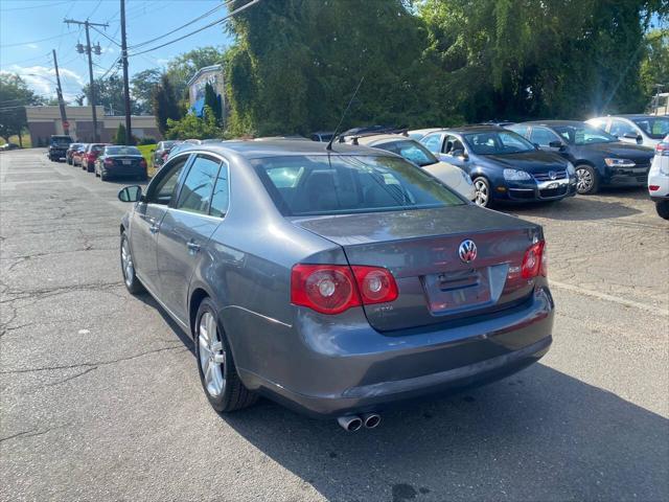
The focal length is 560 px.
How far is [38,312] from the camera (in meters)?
5.56

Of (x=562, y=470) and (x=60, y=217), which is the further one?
(x=60, y=217)

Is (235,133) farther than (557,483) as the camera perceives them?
Yes

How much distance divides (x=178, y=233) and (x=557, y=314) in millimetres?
3529

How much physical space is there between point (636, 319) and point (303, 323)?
12.4 ft

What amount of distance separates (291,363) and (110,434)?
136 cm

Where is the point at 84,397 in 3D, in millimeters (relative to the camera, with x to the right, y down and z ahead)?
(-1699, 997, 3777)

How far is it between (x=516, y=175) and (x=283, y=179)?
300 inches

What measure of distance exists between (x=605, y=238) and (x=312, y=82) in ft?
61.2

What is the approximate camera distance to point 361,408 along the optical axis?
2707 millimetres

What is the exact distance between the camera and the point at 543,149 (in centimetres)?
1229

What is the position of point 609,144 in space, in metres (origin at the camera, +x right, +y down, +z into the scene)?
(6.09, -2.35, 12.30)

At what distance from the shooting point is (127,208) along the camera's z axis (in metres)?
13.5

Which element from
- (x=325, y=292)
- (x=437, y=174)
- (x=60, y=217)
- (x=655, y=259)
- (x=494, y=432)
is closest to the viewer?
(x=325, y=292)

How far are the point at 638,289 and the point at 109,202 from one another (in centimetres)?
1319

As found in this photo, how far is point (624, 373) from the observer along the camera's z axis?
159 inches

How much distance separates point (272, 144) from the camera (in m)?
4.21

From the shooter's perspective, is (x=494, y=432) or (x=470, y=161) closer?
(x=494, y=432)

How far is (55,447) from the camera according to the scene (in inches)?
126

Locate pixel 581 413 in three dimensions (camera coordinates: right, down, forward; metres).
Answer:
(1.56, 1.02, 3.51)

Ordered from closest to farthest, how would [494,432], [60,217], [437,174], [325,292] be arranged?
[325,292], [494,432], [437,174], [60,217]

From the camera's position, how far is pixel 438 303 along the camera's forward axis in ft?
9.37

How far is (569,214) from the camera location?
33.2 ft
